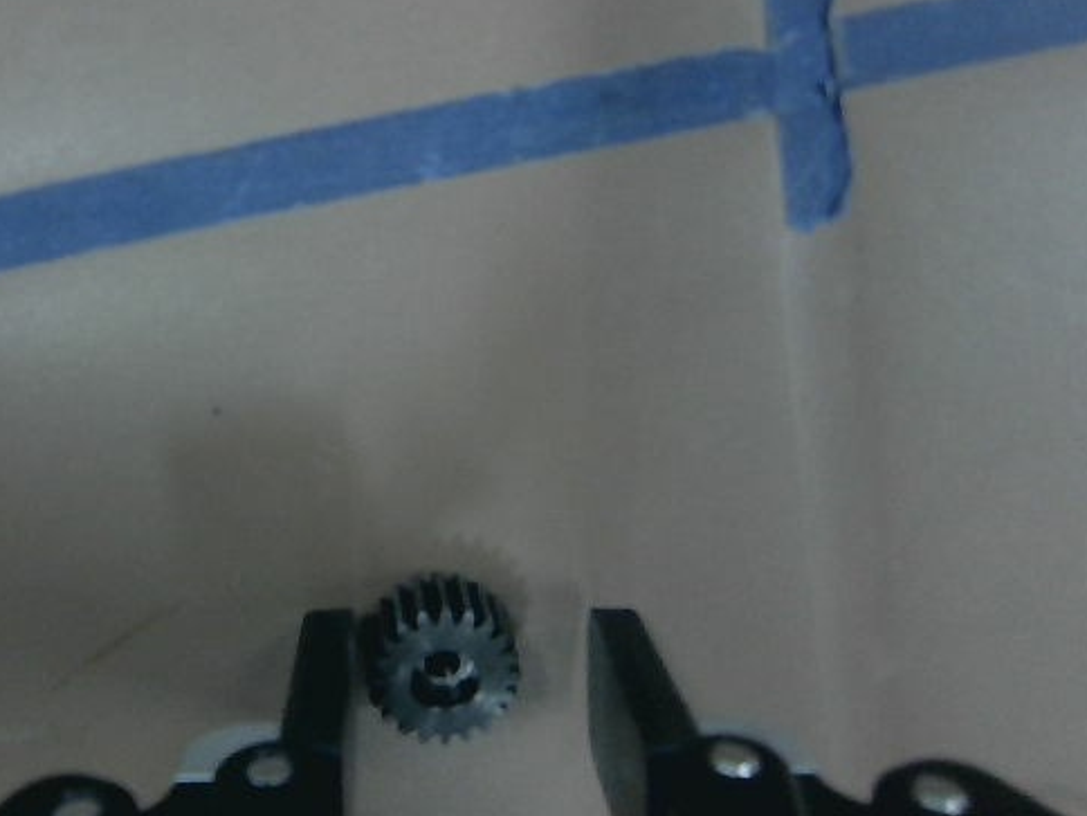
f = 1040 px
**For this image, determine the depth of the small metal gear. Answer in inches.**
6.1 inches.

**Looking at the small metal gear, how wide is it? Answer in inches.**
0.9 inches.

